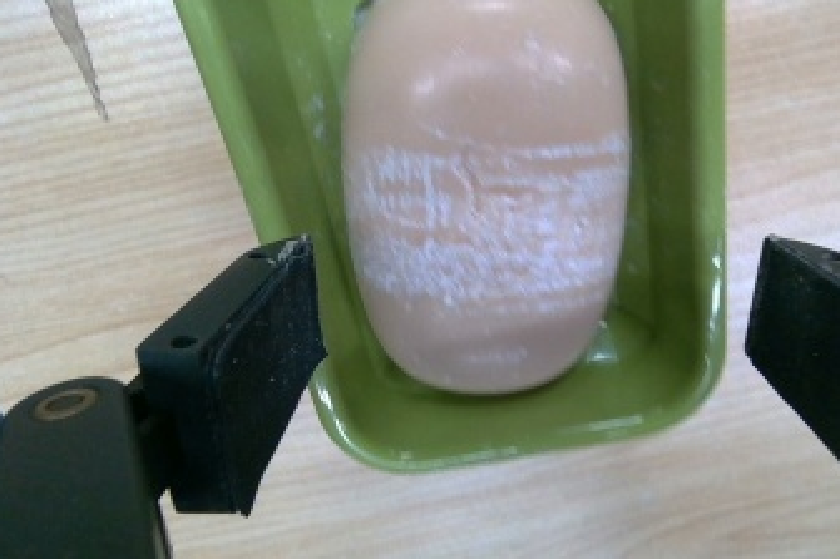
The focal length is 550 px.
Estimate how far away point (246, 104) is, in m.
0.103
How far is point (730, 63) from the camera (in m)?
0.132
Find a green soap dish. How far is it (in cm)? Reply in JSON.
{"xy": [267, 8], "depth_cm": 11.4}
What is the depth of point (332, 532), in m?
0.184
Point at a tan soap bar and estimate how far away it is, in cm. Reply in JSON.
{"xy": [487, 129], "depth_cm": 10.0}
